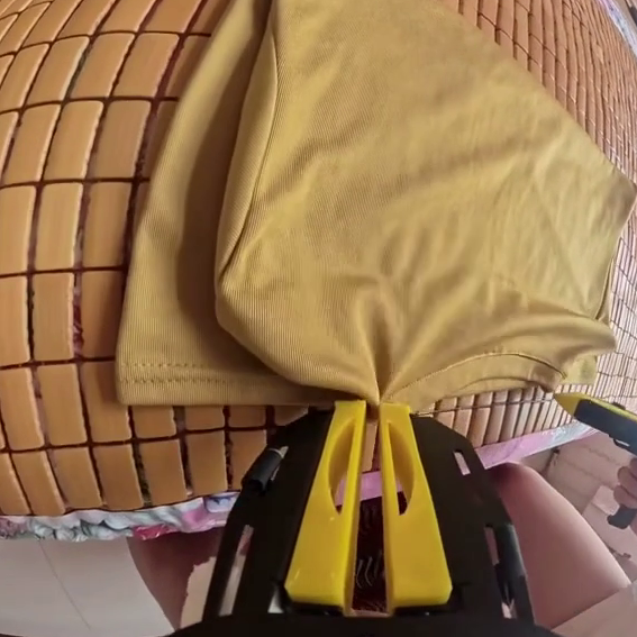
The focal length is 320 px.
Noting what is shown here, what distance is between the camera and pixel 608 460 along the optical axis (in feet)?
3.55

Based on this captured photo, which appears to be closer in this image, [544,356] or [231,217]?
[231,217]

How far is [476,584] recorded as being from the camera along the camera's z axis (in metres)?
0.04

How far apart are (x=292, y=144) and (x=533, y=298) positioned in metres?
0.21

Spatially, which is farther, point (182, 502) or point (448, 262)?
point (448, 262)

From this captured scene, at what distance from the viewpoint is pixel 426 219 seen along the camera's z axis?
17.8 cm

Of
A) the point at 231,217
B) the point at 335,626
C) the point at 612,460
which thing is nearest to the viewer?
the point at 335,626

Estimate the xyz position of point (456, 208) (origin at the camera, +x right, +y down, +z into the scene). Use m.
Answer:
(0.083, -0.073, 0.185)

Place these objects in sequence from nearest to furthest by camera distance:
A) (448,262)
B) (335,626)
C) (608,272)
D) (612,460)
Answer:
(335,626) < (448,262) < (608,272) < (612,460)

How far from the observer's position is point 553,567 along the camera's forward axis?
19.5 cm

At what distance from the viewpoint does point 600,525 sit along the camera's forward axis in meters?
0.93

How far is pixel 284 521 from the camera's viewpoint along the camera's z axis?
66 mm

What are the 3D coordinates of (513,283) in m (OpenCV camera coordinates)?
(0.146, -0.034, 0.215)

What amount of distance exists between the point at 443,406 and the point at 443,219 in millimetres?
132

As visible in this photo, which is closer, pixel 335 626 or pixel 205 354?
pixel 335 626

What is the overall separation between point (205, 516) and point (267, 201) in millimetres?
165

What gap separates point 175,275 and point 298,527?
11.4cm

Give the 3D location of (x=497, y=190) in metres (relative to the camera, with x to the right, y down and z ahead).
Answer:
(0.120, -0.098, 0.197)

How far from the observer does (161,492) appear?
0.14m

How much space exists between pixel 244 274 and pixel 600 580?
16.27 inches

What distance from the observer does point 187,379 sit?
0.14 meters

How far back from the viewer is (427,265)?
18.2 cm

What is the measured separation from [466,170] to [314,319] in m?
0.14
